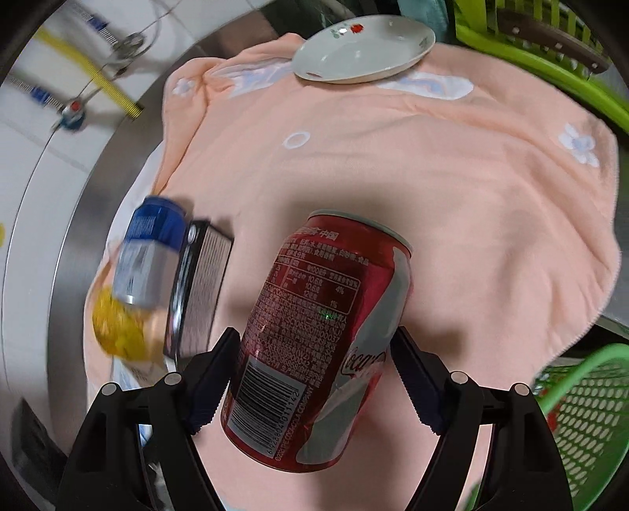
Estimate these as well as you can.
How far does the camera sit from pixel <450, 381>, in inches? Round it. 3
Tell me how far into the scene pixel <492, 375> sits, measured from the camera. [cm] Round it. 10
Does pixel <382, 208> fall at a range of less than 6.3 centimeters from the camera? no
